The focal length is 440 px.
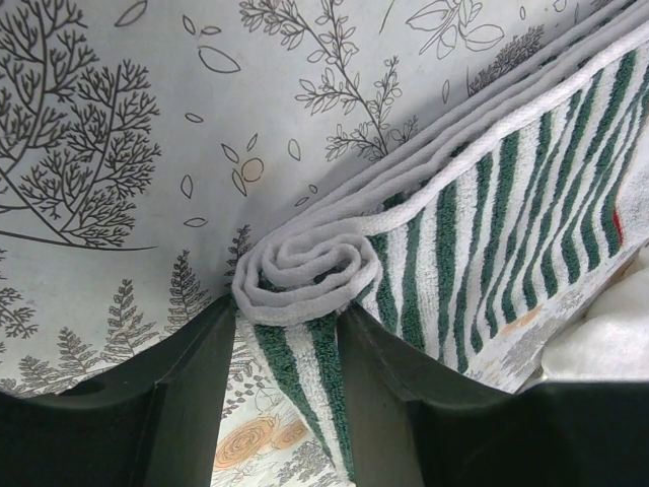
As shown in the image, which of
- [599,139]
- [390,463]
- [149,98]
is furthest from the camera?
[599,139]

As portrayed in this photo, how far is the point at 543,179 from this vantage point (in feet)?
0.642

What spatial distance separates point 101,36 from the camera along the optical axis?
3.12 inches

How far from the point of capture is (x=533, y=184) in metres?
0.193

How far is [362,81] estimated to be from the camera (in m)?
0.127

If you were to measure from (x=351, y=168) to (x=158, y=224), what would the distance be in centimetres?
6.6

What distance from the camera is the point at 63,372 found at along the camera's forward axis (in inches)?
4.74

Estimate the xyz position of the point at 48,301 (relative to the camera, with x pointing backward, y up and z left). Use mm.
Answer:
(-104, -15, 70)

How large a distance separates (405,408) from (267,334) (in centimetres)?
8.9

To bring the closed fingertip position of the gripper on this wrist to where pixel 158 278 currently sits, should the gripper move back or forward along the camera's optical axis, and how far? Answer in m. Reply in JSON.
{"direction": "back", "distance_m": 0.026}

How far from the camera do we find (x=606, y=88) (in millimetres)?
181

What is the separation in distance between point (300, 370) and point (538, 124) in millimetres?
125

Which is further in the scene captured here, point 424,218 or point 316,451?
point 316,451

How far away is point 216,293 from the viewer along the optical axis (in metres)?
0.141

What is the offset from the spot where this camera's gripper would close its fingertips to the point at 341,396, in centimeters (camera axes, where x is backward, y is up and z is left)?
(-2.6, -4.0, -2.1)

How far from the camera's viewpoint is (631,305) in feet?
1.900

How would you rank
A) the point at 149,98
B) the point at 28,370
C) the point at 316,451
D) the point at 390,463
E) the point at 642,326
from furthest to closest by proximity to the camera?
the point at 642,326, the point at 316,451, the point at 28,370, the point at 149,98, the point at 390,463

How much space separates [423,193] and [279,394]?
4.90 inches

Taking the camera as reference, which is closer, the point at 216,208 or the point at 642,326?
the point at 216,208

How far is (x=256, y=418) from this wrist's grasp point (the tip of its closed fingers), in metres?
0.094

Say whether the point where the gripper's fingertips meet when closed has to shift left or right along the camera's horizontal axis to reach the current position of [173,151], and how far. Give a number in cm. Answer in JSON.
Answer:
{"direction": "left", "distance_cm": 2.2}

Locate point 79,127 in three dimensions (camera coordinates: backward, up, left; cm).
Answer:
(-8.6, 2.4, 5.1)

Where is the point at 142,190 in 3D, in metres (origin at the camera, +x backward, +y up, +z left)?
(-0.103, 0.013, 0.045)

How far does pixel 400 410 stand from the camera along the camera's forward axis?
0.064m

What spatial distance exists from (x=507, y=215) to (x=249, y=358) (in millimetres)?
126

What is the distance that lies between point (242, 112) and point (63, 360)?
8.6cm

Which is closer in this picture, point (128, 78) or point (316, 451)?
point (128, 78)
